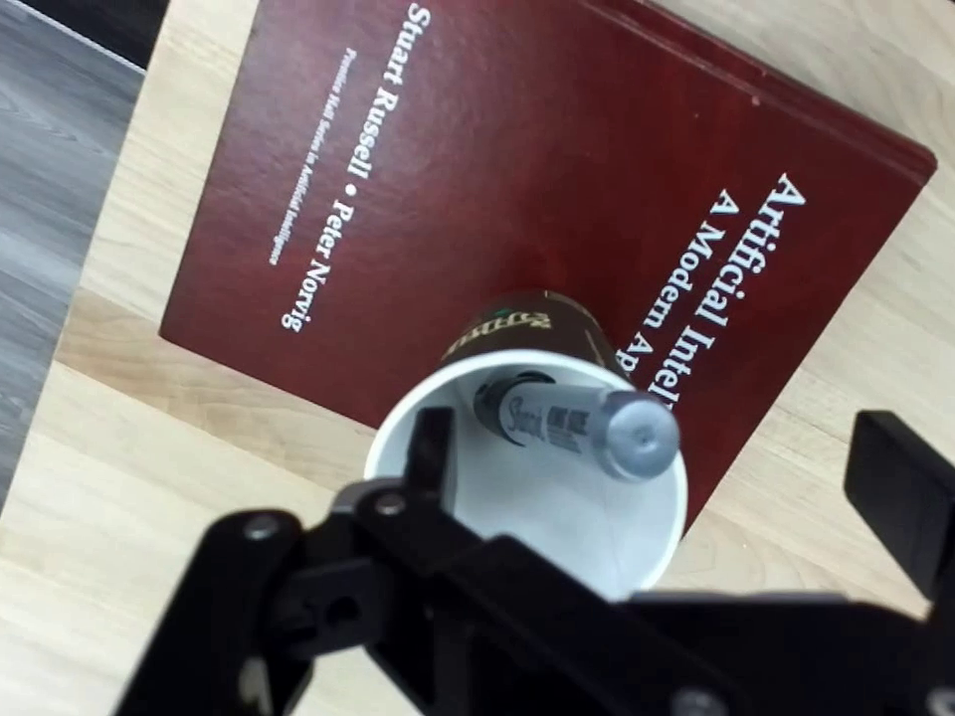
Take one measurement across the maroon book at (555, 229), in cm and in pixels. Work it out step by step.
Real size ~ 24.3 cm
Edges: (223, 127), (832, 314)
Size in the image = sqrt((832 - 223)**2 + (314 - 127)**2) = 637 px
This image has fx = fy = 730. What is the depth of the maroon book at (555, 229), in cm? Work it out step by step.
Distance = focal length * real size / size in the image = 730 * 24.3 / 637 = 27.8 cm
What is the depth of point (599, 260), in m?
0.28
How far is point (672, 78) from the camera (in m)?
0.26
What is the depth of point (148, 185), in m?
0.32
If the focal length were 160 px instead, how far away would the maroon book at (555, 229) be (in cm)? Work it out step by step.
Distance = focal length * real size / size in the image = 160 * 24.3 / 637 = 6.1 cm
